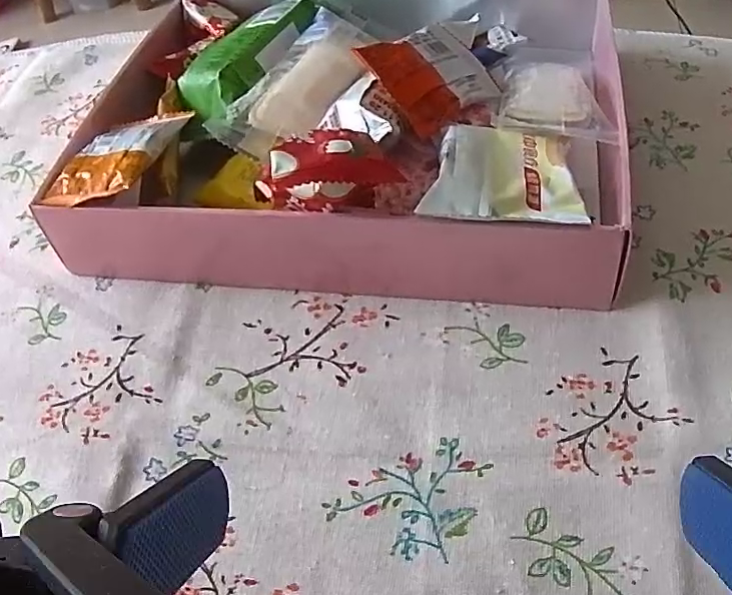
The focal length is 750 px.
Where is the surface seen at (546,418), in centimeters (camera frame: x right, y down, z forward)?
(6.3, 4.3, 25.7)

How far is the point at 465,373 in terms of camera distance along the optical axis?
275mm

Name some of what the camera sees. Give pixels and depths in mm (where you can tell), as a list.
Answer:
- orange packet (110,166): 304 mm
- desk (455,397): 269 mm
- shallow pink box (345,260): 291 mm
- red-and-white wrapper (329,171): 273 mm
- clear bag (555,95)
- green packet (234,60): 349 mm

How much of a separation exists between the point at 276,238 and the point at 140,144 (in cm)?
8.0

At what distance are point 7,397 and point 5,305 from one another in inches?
2.23

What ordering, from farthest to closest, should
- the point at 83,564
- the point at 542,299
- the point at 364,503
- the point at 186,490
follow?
the point at 542,299 > the point at 364,503 > the point at 186,490 > the point at 83,564

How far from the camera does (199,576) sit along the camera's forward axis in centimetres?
23.7

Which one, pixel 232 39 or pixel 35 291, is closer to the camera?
pixel 35 291

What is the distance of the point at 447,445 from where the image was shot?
0.26m

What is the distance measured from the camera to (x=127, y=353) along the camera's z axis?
302 millimetres

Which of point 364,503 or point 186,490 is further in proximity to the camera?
point 364,503

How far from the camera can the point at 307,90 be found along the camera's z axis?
0.34 meters

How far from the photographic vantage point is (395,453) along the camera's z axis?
0.26 m

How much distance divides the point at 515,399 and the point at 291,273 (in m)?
0.10

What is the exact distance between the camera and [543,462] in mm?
247

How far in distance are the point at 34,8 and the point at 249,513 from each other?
1416 mm

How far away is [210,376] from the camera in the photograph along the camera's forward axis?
0.953 feet

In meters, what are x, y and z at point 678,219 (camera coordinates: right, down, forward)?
(0.137, -0.034, 0.309)
